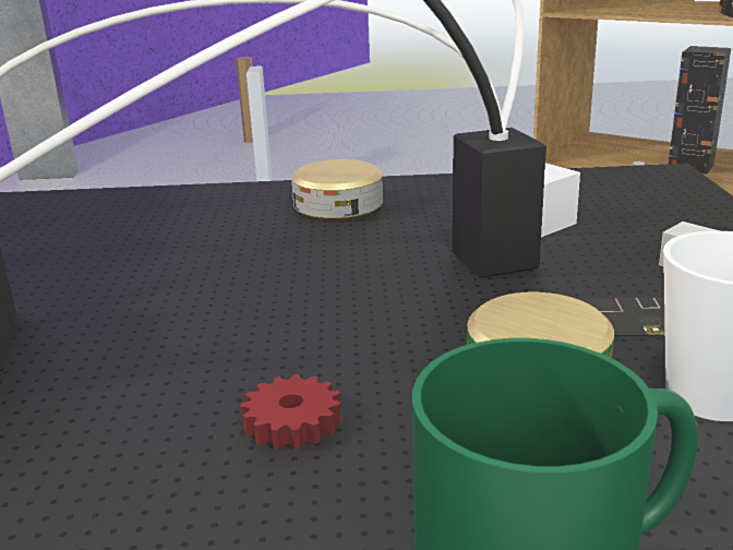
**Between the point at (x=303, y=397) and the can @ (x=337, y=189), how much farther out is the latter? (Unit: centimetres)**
Around 26.9 centimeters

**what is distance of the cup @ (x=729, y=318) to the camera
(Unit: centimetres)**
Around 39.7 centimeters

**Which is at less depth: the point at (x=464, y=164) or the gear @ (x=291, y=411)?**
The gear @ (x=291, y=411)

